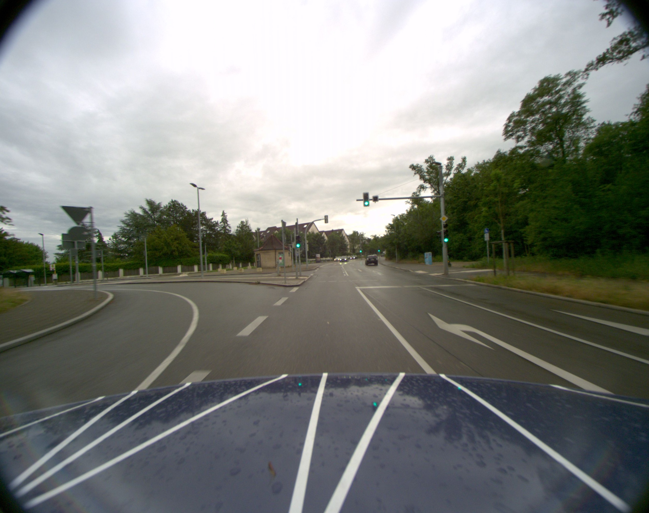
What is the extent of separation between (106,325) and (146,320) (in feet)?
2.85

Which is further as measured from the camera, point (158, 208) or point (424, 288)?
point (158, 208)

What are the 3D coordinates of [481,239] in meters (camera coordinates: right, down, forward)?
(18.50, -2.33, 27.15)

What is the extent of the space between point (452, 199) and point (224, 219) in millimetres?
46095

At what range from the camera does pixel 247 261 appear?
5351 centimetres

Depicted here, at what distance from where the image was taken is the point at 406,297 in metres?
8.86

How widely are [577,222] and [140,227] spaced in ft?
240

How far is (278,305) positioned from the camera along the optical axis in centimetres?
815

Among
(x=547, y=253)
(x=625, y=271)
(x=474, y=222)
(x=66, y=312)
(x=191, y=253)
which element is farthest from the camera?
(x=191, y=253)

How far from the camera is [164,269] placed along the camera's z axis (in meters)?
40.4

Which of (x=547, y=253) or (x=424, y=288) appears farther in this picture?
(x=547, y=253)

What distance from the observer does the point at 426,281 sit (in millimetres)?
13769

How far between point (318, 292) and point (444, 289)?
5.96 m

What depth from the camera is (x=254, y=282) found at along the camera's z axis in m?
15.1

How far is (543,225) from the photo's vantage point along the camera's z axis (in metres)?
14.0

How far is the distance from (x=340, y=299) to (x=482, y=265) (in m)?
15.5

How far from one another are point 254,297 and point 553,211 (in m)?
19.5

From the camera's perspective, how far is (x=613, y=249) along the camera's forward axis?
40.2ft

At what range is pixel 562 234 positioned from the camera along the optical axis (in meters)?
13.0

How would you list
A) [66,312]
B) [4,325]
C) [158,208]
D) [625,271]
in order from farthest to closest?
[158,208] > [625,271] > [66,312] > [4,325]

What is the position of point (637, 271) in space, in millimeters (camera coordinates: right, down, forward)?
(12900, 511, 9427)

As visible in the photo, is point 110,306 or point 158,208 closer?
point 110,306

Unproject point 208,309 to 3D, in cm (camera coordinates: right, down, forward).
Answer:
(-407, 175, 789)
